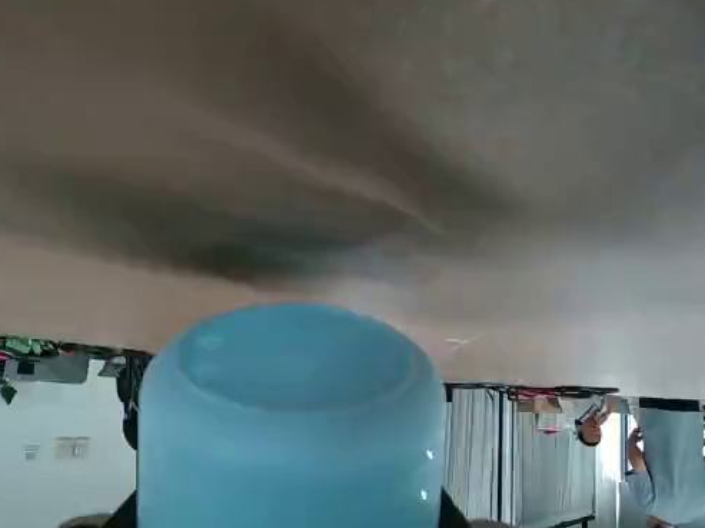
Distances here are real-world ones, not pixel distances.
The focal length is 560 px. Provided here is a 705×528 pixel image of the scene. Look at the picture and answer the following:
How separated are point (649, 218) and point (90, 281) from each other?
175mm

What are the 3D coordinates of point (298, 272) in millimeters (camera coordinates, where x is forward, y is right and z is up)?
(161, -16, -3)

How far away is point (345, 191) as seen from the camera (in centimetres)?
9.7

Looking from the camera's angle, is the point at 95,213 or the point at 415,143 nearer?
the point at 415,143

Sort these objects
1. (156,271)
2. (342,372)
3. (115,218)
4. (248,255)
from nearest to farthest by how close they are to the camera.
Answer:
(342,372) < (115,218) < (248,255) < (156,271)

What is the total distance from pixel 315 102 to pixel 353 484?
0.06 meters

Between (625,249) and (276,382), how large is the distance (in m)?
0.08

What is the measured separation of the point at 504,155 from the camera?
0.08 metres

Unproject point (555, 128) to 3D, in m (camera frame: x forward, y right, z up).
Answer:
(0.073, 0.026, 0.017)

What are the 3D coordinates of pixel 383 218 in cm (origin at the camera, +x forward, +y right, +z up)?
(11.0, 0.6, 0.9)

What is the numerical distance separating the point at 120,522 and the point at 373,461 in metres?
0.06

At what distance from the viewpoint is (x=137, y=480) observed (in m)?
0.10

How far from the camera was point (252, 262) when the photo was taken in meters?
0.15

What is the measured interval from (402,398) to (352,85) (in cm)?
5.4

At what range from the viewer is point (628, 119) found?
2.77 inches

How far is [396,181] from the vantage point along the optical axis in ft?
0.30

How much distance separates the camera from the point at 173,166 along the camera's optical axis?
0.300 feet

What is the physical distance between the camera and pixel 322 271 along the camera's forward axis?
0.16 metres

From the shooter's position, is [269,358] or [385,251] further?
[385,251]

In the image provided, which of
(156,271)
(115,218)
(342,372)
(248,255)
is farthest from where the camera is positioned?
(156,271)

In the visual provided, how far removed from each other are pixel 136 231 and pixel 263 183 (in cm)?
4.7

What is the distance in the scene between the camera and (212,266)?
159mm

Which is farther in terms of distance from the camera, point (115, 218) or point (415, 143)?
point (115, 218)
